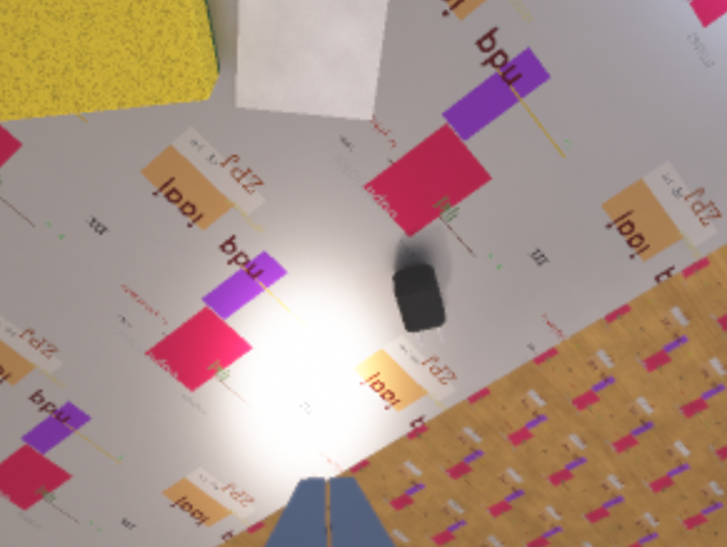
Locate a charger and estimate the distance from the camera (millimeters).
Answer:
(418,298), 441 millimeters

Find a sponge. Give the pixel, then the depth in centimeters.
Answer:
[83, 23], 34.3 centimeters

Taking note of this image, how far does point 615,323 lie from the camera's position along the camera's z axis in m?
1.515

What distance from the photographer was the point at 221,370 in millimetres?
500

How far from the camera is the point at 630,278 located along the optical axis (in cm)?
46.9

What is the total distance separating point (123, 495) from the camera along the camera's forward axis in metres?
0.561

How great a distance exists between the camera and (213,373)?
50.1cm

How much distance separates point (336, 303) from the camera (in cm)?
47.4

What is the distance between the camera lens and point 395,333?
487 mm

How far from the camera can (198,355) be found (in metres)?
0.493

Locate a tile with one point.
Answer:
[311,38]
